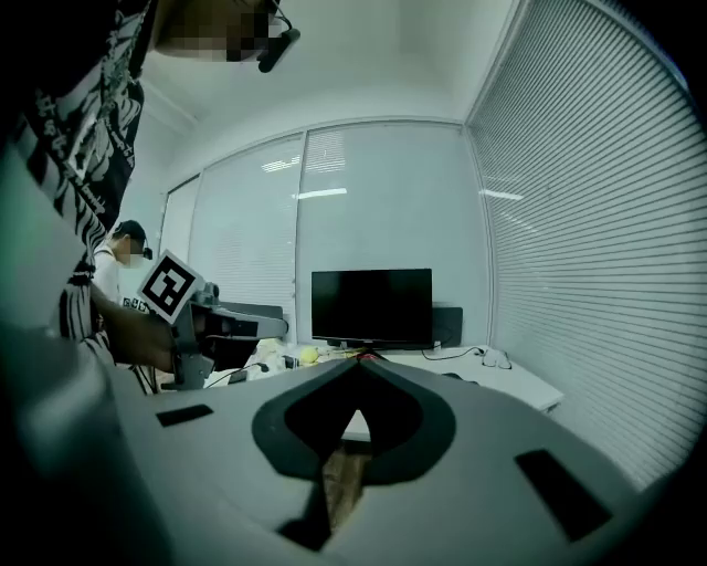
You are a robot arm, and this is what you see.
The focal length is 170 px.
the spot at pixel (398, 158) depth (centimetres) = 103.4
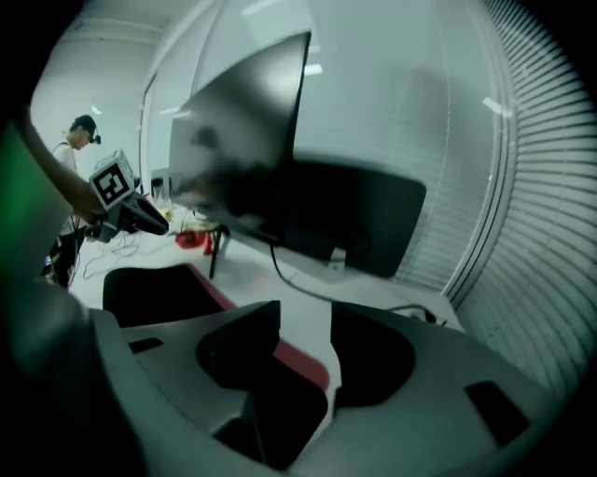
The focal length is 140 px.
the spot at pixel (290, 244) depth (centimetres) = 41.1
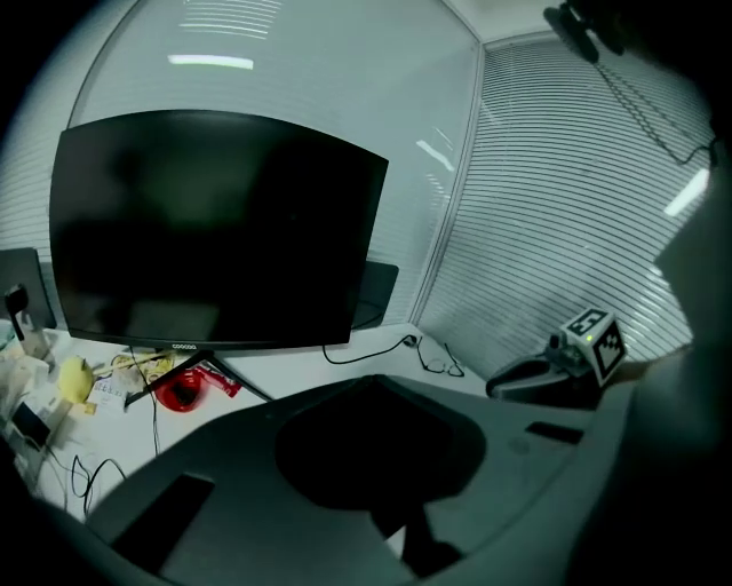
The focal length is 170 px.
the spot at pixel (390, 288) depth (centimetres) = 62.4
